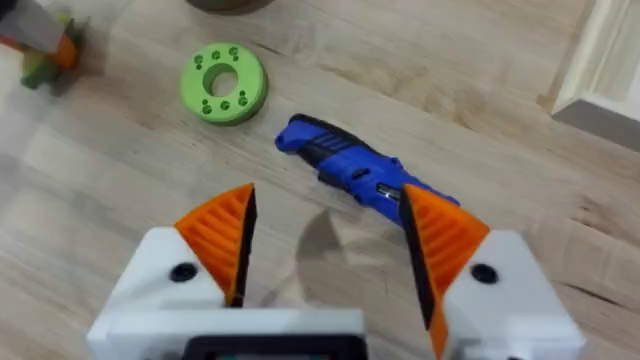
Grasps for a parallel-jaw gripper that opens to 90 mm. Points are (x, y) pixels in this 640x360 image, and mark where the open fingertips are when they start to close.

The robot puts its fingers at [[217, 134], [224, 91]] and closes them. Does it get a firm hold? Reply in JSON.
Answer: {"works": true}

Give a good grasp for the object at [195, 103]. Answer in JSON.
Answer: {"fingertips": [[228, 85], [237, 43]]}

